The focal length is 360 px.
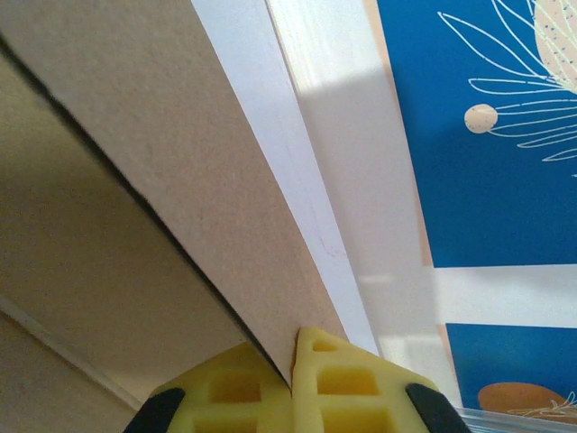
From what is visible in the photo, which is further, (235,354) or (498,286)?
(498,286)

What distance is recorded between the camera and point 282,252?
8.6 cm

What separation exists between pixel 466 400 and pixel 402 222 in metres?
0.439

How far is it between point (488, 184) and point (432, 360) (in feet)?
1.269

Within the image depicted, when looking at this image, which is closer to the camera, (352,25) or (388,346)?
(352,25)

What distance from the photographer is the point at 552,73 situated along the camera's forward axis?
0.374 m

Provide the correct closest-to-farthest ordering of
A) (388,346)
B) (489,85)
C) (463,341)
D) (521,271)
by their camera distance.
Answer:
1. (489,85)
2. (521,271)
3. (463,341)
4. (388,346)

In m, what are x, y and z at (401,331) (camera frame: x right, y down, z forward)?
(0.212, 0.218, 0.665)

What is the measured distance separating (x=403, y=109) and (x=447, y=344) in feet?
1.441

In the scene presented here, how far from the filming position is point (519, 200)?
458mm

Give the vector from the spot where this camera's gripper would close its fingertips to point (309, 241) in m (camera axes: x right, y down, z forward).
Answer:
(0.026, -0.002, 0.375)

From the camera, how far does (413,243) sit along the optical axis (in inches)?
21.70

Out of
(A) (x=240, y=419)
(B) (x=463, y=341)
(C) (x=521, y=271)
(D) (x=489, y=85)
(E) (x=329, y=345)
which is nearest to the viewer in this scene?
(A) (x=240, y=419)

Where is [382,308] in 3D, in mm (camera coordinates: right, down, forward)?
(172, 169, 649)

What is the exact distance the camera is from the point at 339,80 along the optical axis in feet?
1.502

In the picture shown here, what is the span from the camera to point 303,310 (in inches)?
3.56

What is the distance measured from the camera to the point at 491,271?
528 mm

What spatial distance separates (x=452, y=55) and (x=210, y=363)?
0.437 meters

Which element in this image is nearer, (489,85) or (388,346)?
(489,85)

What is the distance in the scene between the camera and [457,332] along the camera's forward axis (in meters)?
0.618

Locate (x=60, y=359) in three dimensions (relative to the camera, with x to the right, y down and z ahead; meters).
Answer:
(-0.123, 0.077, 0.188)

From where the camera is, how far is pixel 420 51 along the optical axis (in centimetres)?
40.7

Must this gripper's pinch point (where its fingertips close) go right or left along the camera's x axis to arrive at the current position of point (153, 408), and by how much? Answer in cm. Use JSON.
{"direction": "left", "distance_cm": 2.4}

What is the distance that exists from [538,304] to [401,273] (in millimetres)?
202

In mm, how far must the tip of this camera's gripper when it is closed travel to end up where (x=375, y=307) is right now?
597

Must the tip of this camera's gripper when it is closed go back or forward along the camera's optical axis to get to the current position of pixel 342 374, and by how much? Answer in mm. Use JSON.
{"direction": "back", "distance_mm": 22}

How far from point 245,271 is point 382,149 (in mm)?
453
